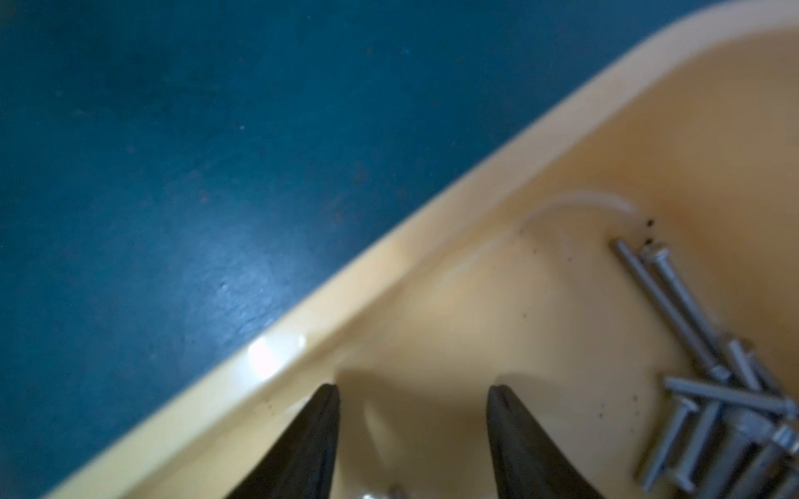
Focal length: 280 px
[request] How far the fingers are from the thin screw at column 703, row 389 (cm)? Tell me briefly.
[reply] About 10.5 cm from the thin screw at column 703, row 389.
